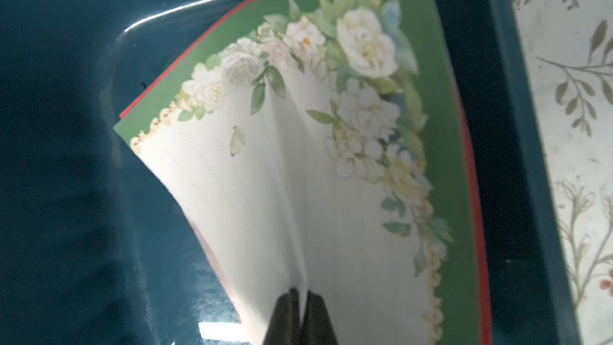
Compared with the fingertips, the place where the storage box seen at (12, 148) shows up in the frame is higher.
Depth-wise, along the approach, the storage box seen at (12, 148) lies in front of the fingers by 3.1 cm.
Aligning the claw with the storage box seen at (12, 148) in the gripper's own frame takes 10.0 cm to the left and 3.5 cm up.
